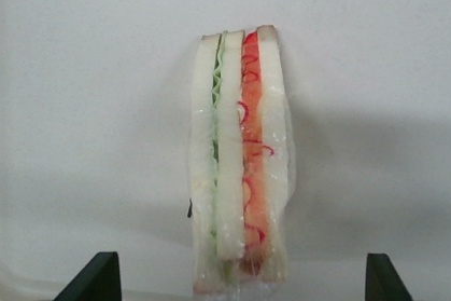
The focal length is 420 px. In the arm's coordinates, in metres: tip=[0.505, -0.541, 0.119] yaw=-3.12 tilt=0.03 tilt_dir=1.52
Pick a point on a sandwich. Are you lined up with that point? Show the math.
Sandwich: pixel (239, 163)
Spot straight below the gripper: (250, 228)
Gap right in the picture ~ -0.005 m
Gap up in the picture ~ 0.027 m
Picture right, in the arm's axes = (cos(yaw), sin(yaw)) = (cos(-3.12), sin(-3.12)) = (-1.000, -0.022)
Picture up, in the arm's axes = (-sin(yaw), cos(yaw)) = (0.022, -1.000)
Move = gap right * picture right + gap up * picture up = -0.005 * (-1.000, -0.022) + 0.027 * (0.022, -1.000) = (0.006, -0.027) m
Target = tip + move = (0.505, -0.541) + (0.006, -0.027) = (0.511, -0.568) m
Length of the move = sqrt(0.006**2 + (-0.027)**2) = 0.028 m
Lined up (within 0.02 m)? 0.028 >= 0.02, so no
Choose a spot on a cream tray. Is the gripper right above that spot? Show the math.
Cream tray: pixel (436, 98)
Spot straight below the gripper: (250, 228)
Gap right in the picture ~ 0.114 m
Gap up in the picture ~ 0.047 m
Picture right, in the arm's axes = (cos(yaw), sin(yaw)) = (cos(-3.12), sin(-3.12)) = (-1.000, -0.022)
Picture up, in the arm's axes = (-sin(yaw), cos(yaw)) = (0.022, -1.000)
Move = gap right * picture right + gap up * picture up = 0.114 * (-1.000, -0.022) + 0.047 * (0.022, -1.000) = (-0.113, -0.050) m
Target = tip + move = (0.505, -0.541) + (-0.113, -0.050) = (0.392, -0.591) m
Length of the move = sqrt((-0.113)**2 + (-0.050)**2) = 0.124 m
Lined up (within 0.02 m)? 0.124 >= 0.02, so no
